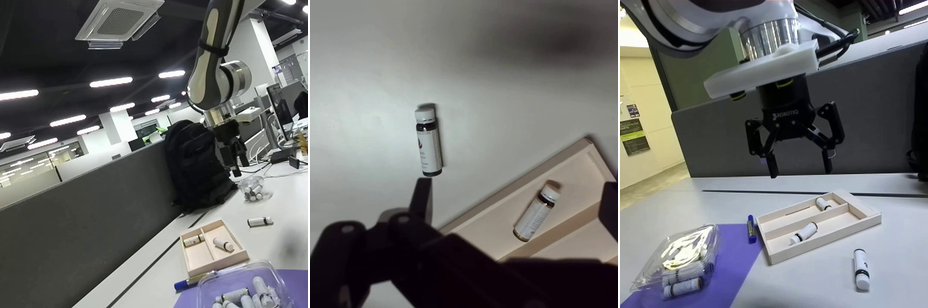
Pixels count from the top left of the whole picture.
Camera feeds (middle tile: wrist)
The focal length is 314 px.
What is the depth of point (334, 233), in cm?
10.4
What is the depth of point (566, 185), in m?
0.394
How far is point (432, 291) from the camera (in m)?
0.098
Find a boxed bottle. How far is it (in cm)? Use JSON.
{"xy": [534, 216], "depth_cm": 38.6}
